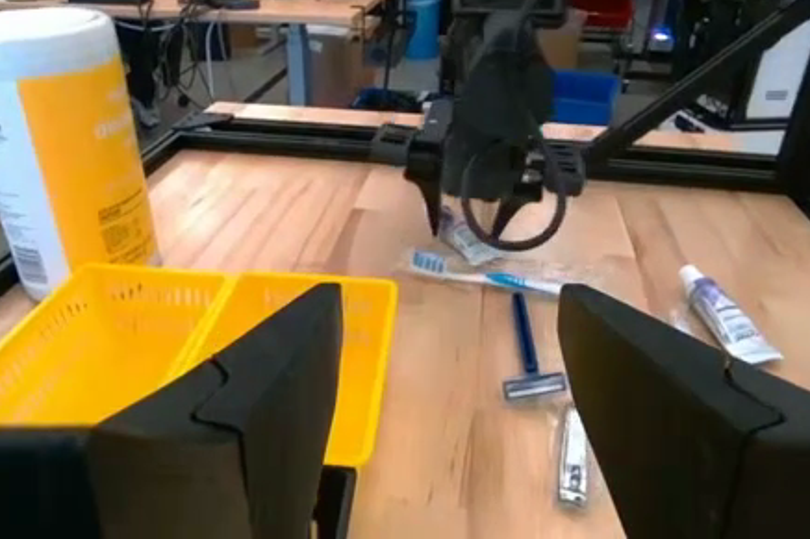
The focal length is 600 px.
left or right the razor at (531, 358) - Right
